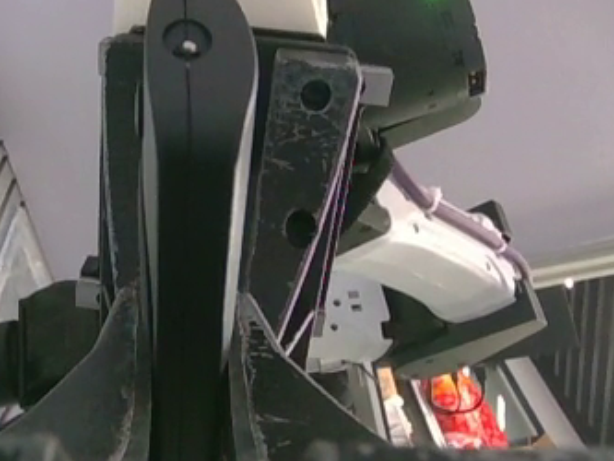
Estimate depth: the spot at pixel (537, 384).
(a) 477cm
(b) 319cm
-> (a) 477cm
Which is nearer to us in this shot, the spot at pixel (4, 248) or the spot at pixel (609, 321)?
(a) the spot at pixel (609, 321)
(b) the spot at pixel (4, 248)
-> (b) the spot at pixel (4, 248)
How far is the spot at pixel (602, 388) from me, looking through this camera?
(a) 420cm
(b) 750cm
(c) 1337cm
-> (a) 420cm
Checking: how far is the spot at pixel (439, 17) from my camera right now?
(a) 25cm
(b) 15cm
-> (a) 25cm
